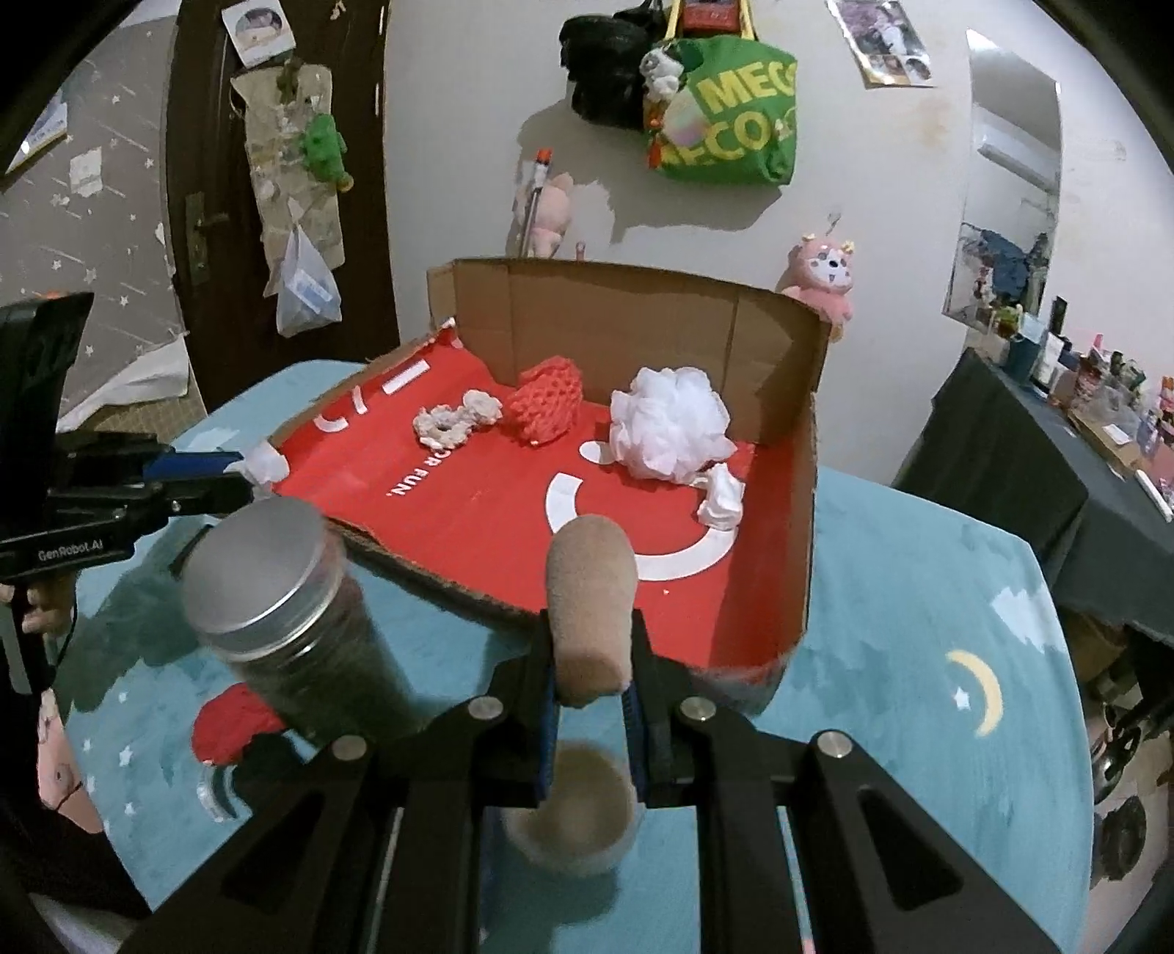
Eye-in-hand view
How wide do my fingers need to spread to hold the red plush at 540,412?
5.6 centimetres

Measure the straight-line distance from the red plush at 540,412 to the cardboard box at 617,319.
11.2 centimetres

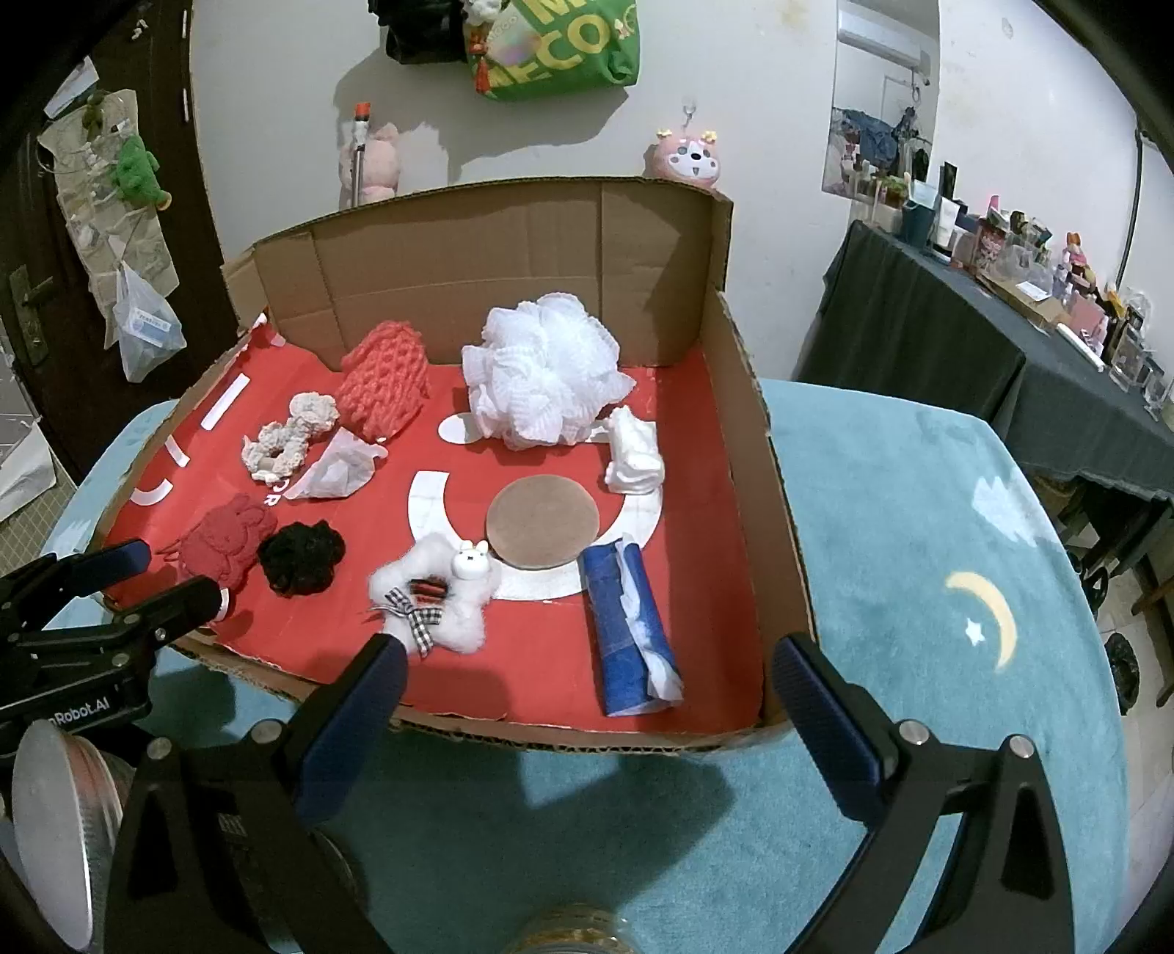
How wide do my fingers need to spread to hold the tan disc?
5.4 centimetres

Measure the straight-line distance from the black pom-pom at 299,558 to the tan disc at 540,521.
11.7 centimetres

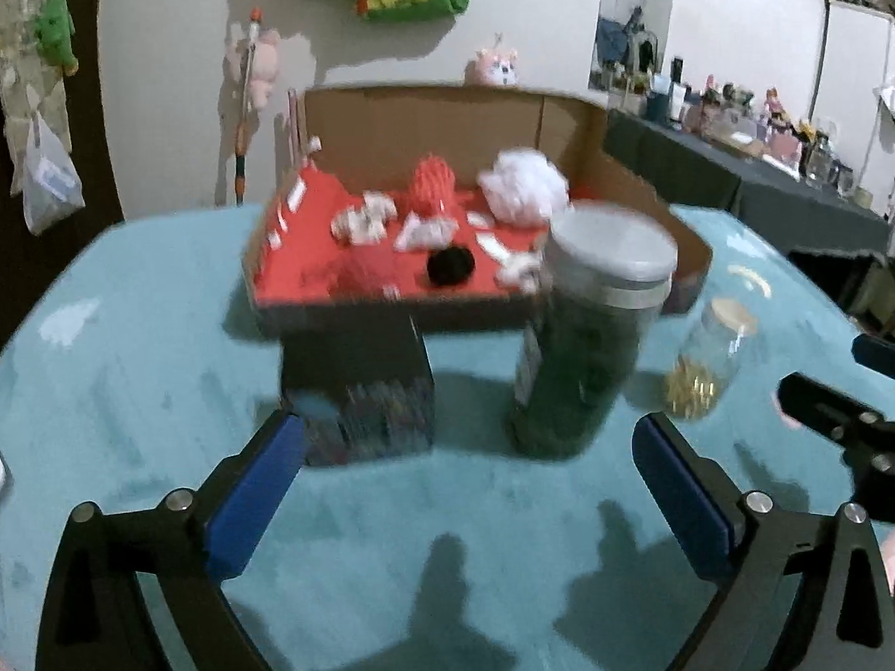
How wide do my fingers need to spread to hold the jar at 608,263?
4.8 centimetres

Measure the straight-line distance from the cardboard box at 374,134 to the black plush at 450,266.
22.6 centimetres

